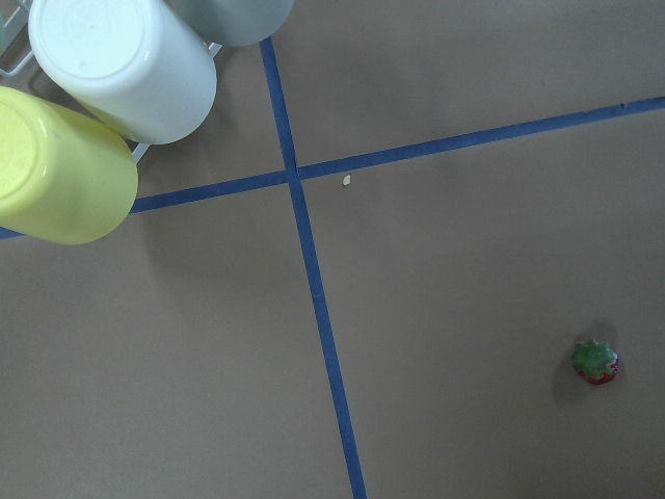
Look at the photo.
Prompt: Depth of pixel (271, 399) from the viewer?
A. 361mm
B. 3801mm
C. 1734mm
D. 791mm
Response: A

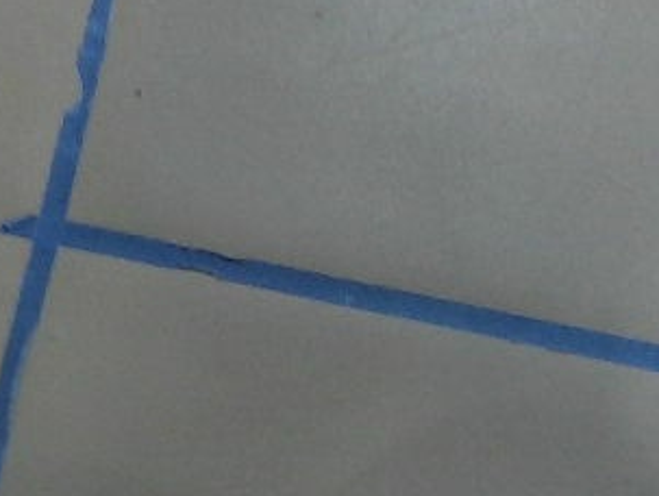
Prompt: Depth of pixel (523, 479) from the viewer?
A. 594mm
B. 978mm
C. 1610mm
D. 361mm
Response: D

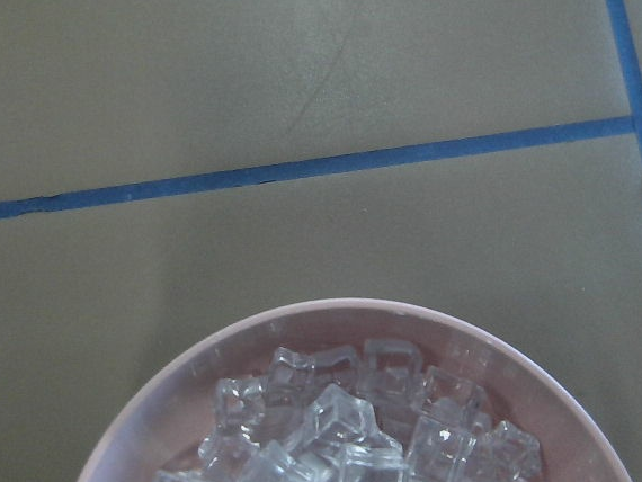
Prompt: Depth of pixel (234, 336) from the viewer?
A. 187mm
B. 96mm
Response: A

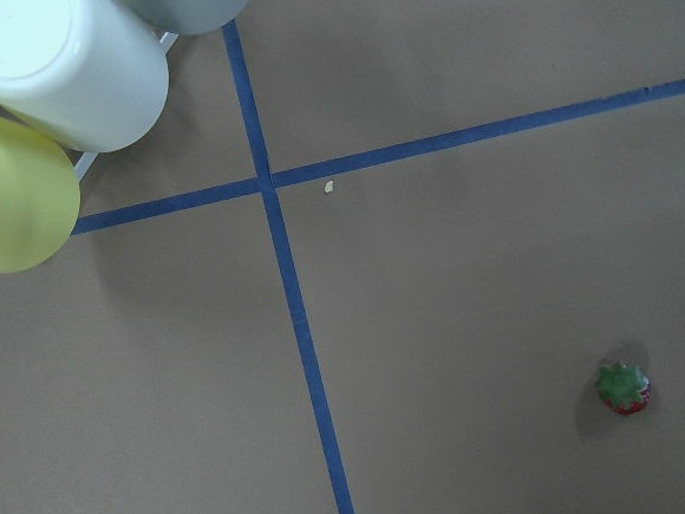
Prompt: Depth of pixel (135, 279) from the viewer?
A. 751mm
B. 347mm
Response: B

